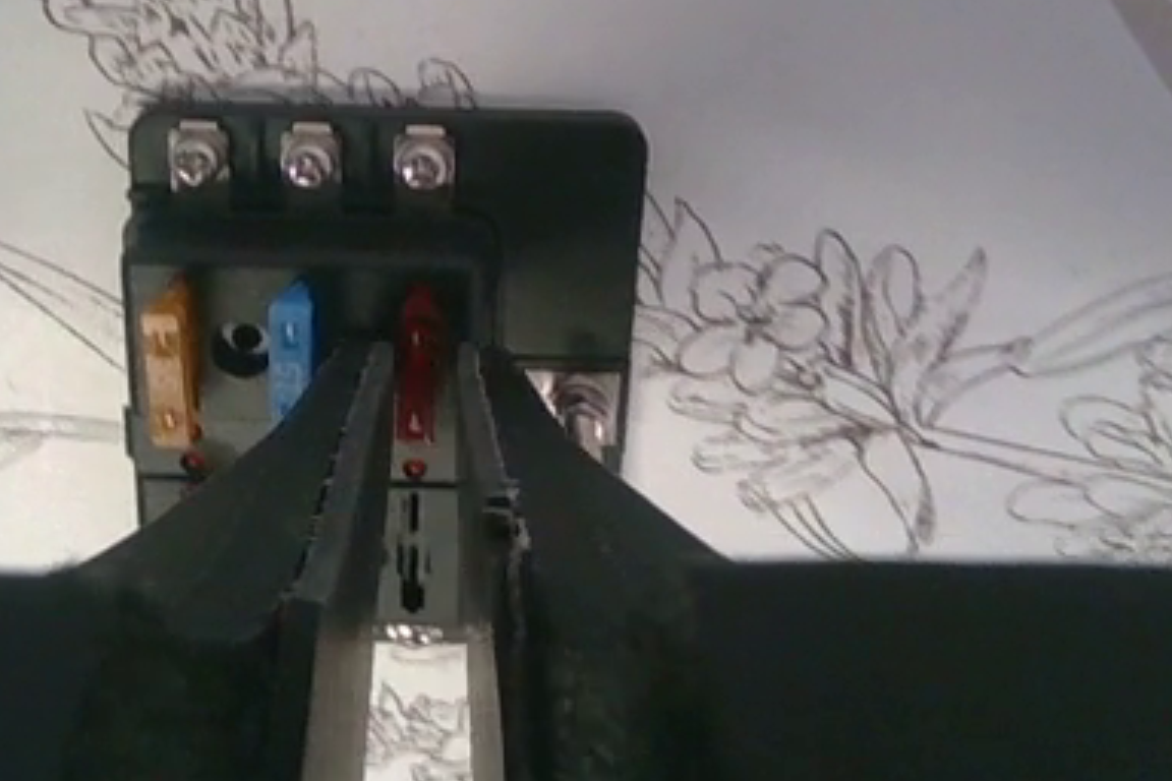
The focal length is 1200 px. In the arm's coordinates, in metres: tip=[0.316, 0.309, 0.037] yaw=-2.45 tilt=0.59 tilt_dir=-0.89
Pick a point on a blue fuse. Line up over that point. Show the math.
Blue fuse: pixel (291, 312)
Going straight down, the gripper lands at: (395, 361)
Offset right in the picture ≈ -0.013 m
Offset up in the picture ≈ 0.008 m
Picture right, in the arm's axes = (cos(yaw), sin(yaw)) = (cos(-2.45), sin(-2.45)) = (-0.770, -0.638)
Picture up, in the arm's axes = (-sin(yaw), cos(yaw)) = (0.638, -0.770)
Move = offset right × picture right + offset up × picture up = -0.013 × (-0.770, -0.638) + 0.008 × (0.638, -0.770) = (0.015, 0.002) m
New position = tip + move = (0.316, 0.309) + (0.015, 0.002) = (0.331, 0.311) m
Length of the move = √(0.015² + 0.002²) = 0.015 m
Lined up to begin with (within 0.02 m)? 0.015 < 0.02, so yes
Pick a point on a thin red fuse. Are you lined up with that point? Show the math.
Thin red fuse: pixel (419, 349)
Going straight down, the gripper lands at: (395, 361)
Offset right in the picture ≈ 0.003 m
Offset up in the picture ≈ 0.002 m
Picture right, in the arm's axes = (cos(yaw), sin(yaw)) = (cos(-2.45), sin(-2.45)) = (-0.770, -0.638)
Picture up, in the arm's axes = (-sin(yaw), cos(yaw)) = (0.638, -0.770)
Move = offset right × picture right + offset up × picture up = 0.003 × (-0.770, -0.638) + 0.002 × (0.638, -0.770) = (-0.001, -0.003) m
New position = tip + move = (0.316, 0.309) + (-0.001, -0.003) = (0.315, 0.306) m
Length of the move = √((-0.001)² + (-0.003)²) = 0.003 m
Lined up (within 0.02 m)? 0.003 < 0.02, so yes
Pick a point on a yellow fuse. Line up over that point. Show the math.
Yellow fuse: pixel (169, 340)
Going straight down, the gripper lands at: (395, 361)
Offset right in the picture ≈ -0.029 m
Offset up in the picture ≈ 0.003 m
Picture right, in the arm's axes = (cos(yaw), sin(yaw)) = (cos(-2.45), sin(-2.45)) = (-0.770, -0.638)
Picture up, in the arm's axes = (-sin(yaw), cos(yaw)) = (0.638, -0.770)
Move = offset right × picture right + offset up × picture up = -0.029 × (-0.770, -0.638) + 0.003 × (0.638, -0.770) = (0.024, 0.016) m
New position = tip + move = (0.316, 0.309) + (0.024, 0.016) = (0.340, 0.325) m
Length of the move = √(0.024² + 0.016²) = 0.029 m
Lined up to begin with (within 0.02 m)? 0.029 ≥ 0.02, so no
